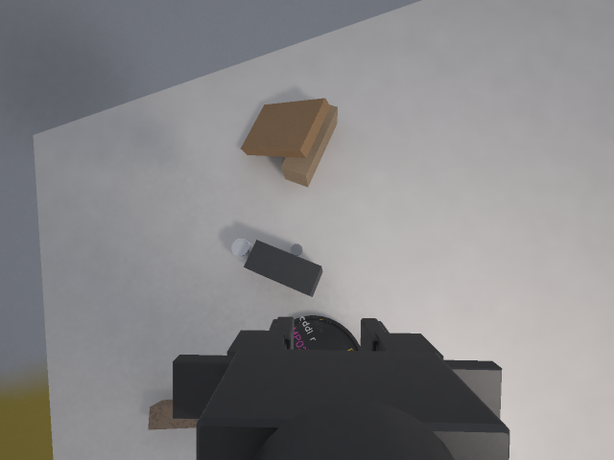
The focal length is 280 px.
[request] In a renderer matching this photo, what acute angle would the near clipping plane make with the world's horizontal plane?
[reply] Approx. 17 deg
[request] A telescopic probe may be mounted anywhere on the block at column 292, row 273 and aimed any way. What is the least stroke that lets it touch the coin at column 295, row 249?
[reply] Approx. 0.3 inches
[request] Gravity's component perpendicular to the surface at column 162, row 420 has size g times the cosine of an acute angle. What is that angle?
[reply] Approx. 0 deg
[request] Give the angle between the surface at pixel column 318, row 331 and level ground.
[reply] Approx. 1 deg
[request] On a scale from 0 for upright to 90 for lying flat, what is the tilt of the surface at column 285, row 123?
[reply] Approx. 63 deg
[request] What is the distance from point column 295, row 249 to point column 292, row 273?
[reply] Approx. 3.0 inches
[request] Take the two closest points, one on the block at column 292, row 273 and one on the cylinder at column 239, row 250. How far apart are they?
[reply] Approx. 0.4 inches
